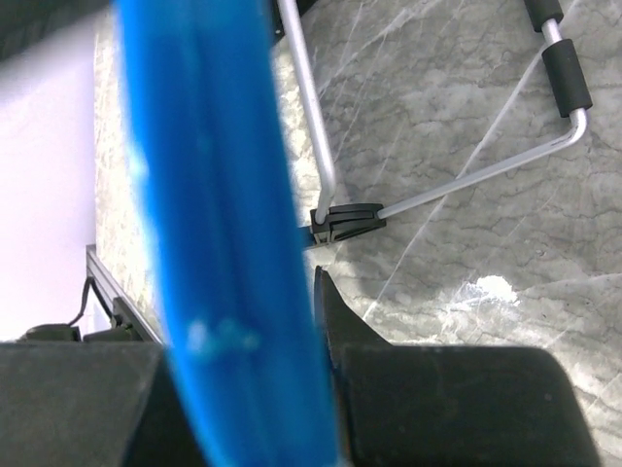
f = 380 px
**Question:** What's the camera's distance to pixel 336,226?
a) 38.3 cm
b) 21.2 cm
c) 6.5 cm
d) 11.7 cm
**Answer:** b

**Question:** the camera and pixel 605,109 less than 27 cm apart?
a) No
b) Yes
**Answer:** b

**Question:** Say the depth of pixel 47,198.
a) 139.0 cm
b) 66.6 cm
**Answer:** b

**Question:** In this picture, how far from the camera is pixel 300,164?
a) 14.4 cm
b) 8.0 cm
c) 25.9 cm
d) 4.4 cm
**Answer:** c

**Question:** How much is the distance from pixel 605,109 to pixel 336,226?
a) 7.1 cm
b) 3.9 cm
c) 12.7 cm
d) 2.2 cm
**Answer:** c

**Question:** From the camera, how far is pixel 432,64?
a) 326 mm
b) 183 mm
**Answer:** b

